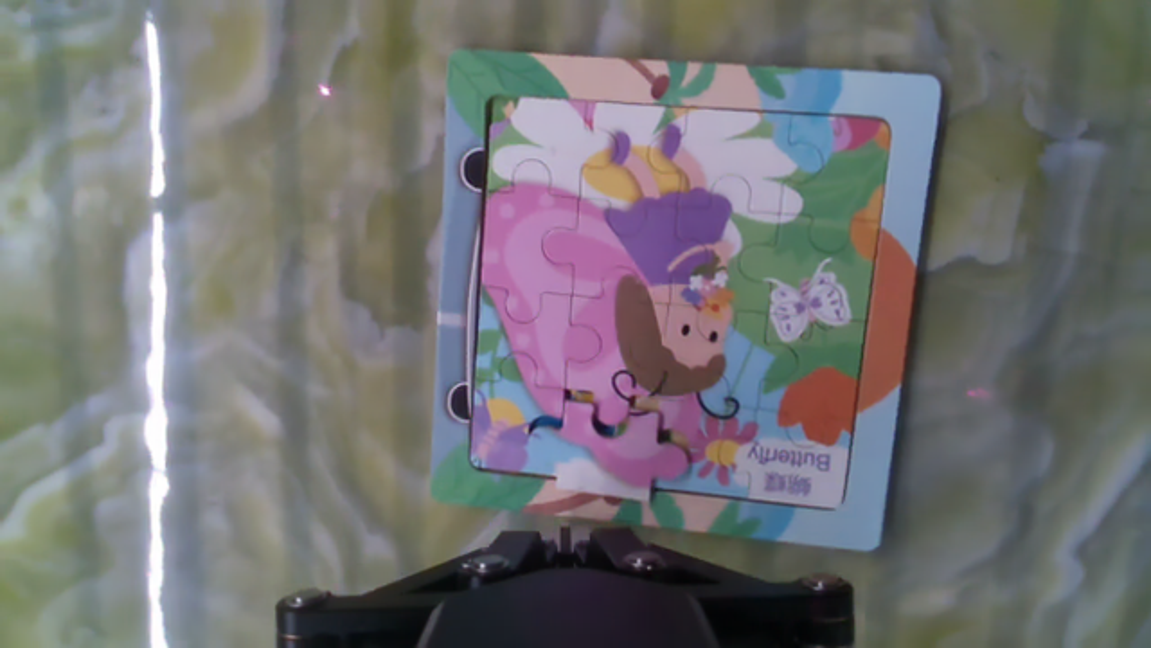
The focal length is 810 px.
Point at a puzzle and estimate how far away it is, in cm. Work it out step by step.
Pixel: (689, 278)
Edge pixels: (445, 282), (909, 307)
Size in the image = sqrt((909 - 445)^2 + (307 - 282)^2) = 465 px
True size: about 14.6 cm
Depth = focal length * true size / size in the image = 810 * 14.6 / 465 = 25.4 cm
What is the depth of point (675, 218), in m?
0.253
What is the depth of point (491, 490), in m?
0.273
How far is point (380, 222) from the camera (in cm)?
26.8
